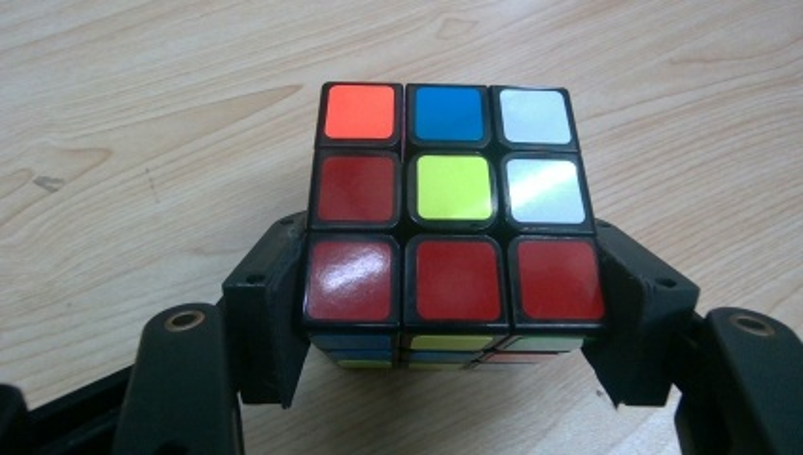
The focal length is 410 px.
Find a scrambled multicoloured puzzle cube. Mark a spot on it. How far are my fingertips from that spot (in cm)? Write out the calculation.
Where the fingertips would meet: at (436, 255), depth ~ 11.4 cm
Scrambled multicoloured puzzle cube: at (453, 283), depth ~ 7.9 cm
Forward = object depth - fingertip depth = 7.9 - 11.4 = -3.5 cm
Right of the fingertips ~ 0.0 cm
Down from the fingertips ~ 0.3 cm
Straight-line distance = sqrt(forward**2 + right**2 + down**2) = sqrt((-3.5)**2 + 0.0**2 + 0.3**2) = 3.5 cm
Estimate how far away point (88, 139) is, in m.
0.148
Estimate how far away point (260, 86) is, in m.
0.162
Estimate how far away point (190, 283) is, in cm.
12.8
